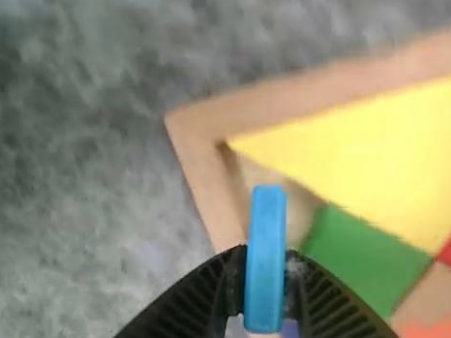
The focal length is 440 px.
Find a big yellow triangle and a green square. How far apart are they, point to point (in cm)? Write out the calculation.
Big yellow triangle: pixel (408, 158), depth: about 12.4 cm
Green square: pixel (372, 261), depth: about 13.8 cm
Offset in the image plane: about 3.2 cm
Depth offset = 13.8 - 12.4 = 1.4 cm
Straight-line distance = sqrt(offset in the image plane^2 + depth offset^2) = sqrt(3.2^2 + 1.4^2) = 3.5 cm
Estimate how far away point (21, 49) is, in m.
0.120
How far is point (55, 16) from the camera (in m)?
0.116
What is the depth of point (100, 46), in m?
0.120
